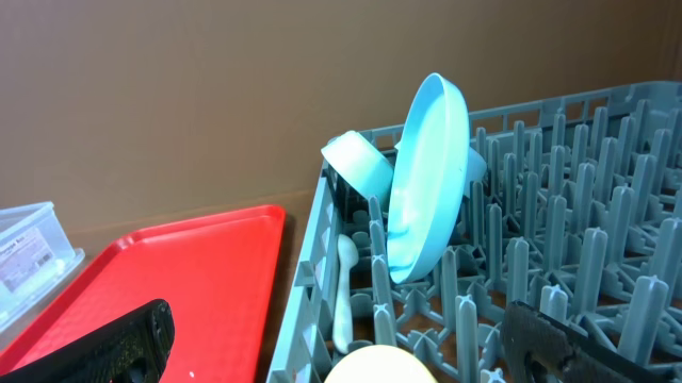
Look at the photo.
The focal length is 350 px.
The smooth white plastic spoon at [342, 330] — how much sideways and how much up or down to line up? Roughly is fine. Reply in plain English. Depth aside, aligning with the smooth white plastic spoon at [342, 330] needs a move of 0 centimeters right and 15 centimeters down.
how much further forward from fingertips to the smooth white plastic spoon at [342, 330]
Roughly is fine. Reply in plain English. Only counting the approach direction, the smooth white plastic spoon at [342, 330] is forward of the fingertip plane by 14 centimeters.
